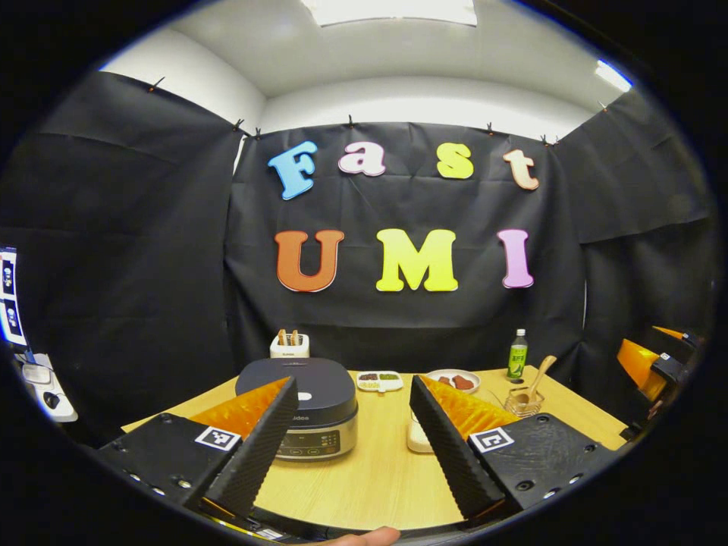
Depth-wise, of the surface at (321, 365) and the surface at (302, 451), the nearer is the surface at (302, 451).
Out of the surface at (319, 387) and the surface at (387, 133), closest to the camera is the surface at (319, 387).
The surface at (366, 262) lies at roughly 98.8 centimeters from the camera.
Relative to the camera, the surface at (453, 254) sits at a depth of 94.6 centimeters.
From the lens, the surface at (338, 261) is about 99.9 centimeters away.
